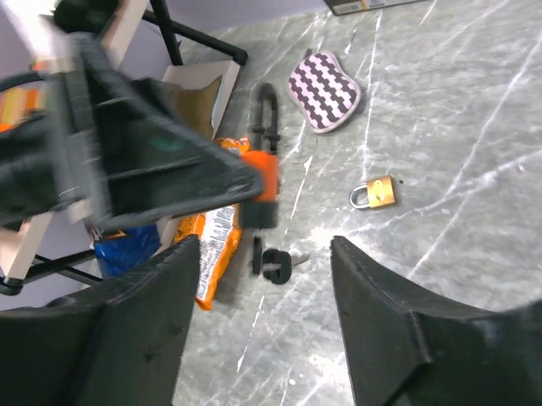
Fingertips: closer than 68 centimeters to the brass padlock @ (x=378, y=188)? Yep.
